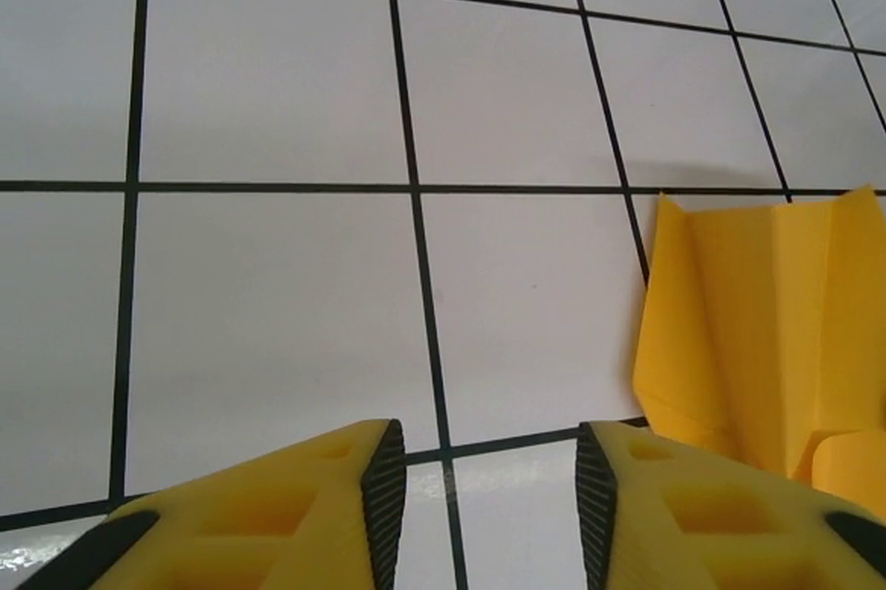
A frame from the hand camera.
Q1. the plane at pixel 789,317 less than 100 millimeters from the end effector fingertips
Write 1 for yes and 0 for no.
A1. 0

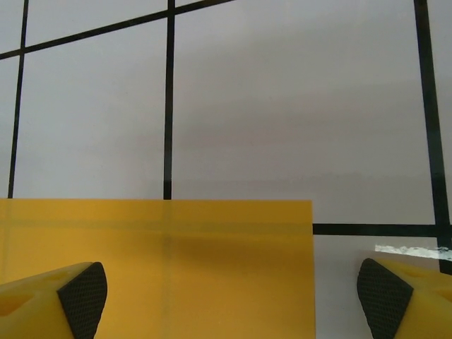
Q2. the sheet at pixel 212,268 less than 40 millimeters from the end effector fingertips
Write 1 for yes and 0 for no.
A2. 1

